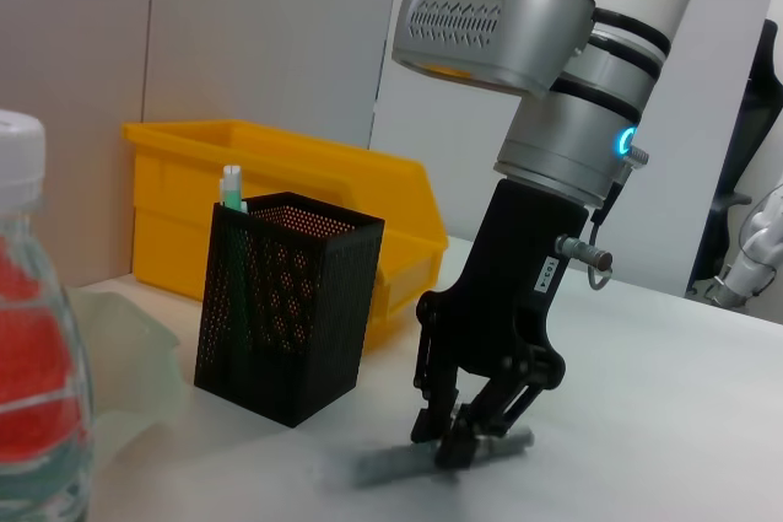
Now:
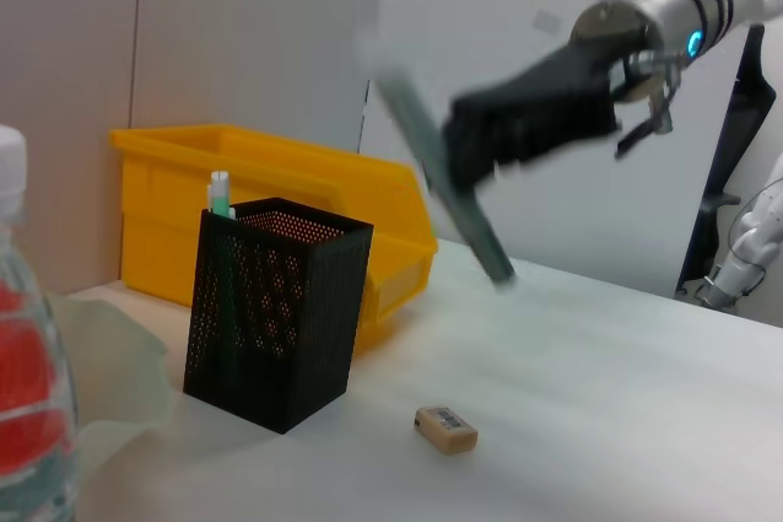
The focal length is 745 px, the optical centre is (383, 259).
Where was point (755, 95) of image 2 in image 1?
[766, 94]
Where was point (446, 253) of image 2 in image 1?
[456, 250]
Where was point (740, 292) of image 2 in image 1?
[750, 292]
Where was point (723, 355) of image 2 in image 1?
[734, 355]
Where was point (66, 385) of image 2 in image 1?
[82, 374]
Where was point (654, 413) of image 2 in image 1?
[664, 412]
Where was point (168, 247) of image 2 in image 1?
[180, 241]
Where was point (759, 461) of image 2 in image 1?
[769, 461]
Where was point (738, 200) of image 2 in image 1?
[748, 200]
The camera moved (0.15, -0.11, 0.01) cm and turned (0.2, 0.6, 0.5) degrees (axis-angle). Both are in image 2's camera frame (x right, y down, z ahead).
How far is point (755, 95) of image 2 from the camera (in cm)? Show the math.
Match in image 1: (766, 94)
Lens distortion: small
Corrected for the turn = (766, 94) rotated by (-0.2, -0.6, -0.5) degrees = (754, 94)
Shift in x = 754 - 755 = -1 px, too small to triangulate
Depth ≈ 240.1 cm
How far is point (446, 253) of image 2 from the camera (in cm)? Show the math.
Match in image 1: (456, 250)
Lens distortion: small
Corrected for the turn = (456, 250) rotated by (-0.2, -0.6, -0.5) degrees = (448, 252)
Shift in x = 448 - 446 = 2 px, too small to triangulate
Depth ≈ 83.7 cm
